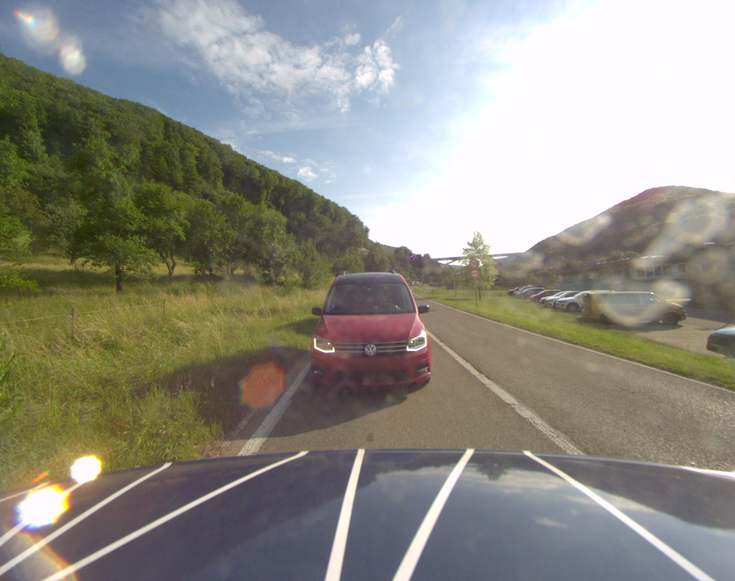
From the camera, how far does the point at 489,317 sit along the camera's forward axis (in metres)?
15.0

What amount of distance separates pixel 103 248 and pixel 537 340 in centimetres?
2028

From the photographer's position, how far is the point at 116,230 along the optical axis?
1765 cm

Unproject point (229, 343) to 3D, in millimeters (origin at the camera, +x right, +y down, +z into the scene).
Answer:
(-3832, 1474, 8886)

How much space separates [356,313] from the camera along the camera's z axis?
20.1 ft

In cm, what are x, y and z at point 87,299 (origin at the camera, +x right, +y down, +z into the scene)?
(-1385, 45, 1565)

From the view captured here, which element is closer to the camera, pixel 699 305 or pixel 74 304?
pixel 74 304

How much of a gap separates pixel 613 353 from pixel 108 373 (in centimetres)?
1049

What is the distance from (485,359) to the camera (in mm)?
7034

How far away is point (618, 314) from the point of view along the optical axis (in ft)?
63.3

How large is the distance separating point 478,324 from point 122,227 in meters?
18.8

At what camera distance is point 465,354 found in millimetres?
7561

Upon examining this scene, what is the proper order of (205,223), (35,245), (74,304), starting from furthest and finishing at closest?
(35,245)
(205,223)
(74,304)

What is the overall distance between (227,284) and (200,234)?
4131 mm

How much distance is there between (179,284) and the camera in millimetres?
22640

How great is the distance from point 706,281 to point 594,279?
34.5 m

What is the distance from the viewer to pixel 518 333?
10.4 m

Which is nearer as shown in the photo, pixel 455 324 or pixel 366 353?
pixel 366 353

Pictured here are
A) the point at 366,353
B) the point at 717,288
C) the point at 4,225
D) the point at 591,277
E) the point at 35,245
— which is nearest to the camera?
the point at 366,353

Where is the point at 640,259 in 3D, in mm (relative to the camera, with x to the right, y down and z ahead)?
(39052, -4399, 46904)

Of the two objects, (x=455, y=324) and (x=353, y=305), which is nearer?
(x=353, y=305)

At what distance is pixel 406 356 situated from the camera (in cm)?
430

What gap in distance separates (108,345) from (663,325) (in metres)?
26.1
